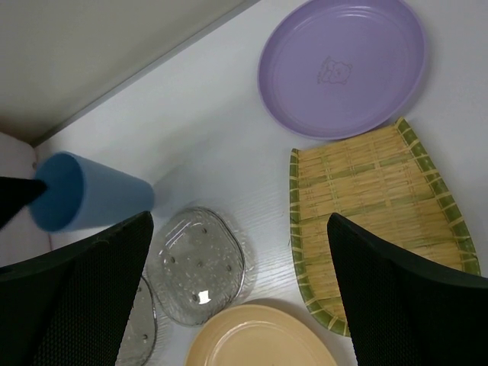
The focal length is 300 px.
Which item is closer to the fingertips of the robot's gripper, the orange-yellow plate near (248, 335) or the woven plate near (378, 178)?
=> The woven plate
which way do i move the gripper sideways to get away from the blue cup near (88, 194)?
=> Right
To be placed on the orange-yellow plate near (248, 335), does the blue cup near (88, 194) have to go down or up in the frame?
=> Down
